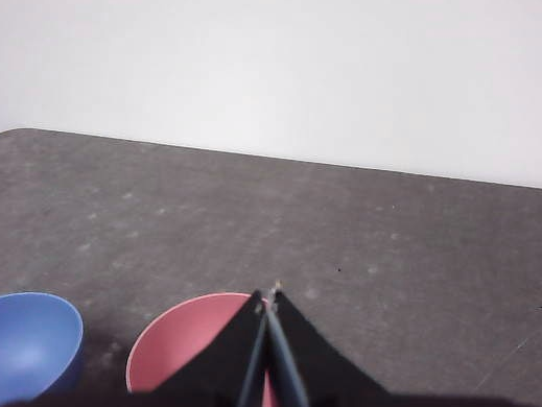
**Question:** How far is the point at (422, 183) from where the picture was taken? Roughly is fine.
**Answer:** It's 0.77 m away.

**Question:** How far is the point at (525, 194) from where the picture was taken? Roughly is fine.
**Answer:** It's 0.73 m away.

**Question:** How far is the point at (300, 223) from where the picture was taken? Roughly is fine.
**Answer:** It's 0.67 m away.

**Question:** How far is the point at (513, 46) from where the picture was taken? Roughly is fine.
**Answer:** It's 0.65 m away.

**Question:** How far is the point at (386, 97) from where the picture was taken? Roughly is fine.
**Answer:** It's 0.75 m away.

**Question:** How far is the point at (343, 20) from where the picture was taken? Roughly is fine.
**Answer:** It's 0.71 m away.

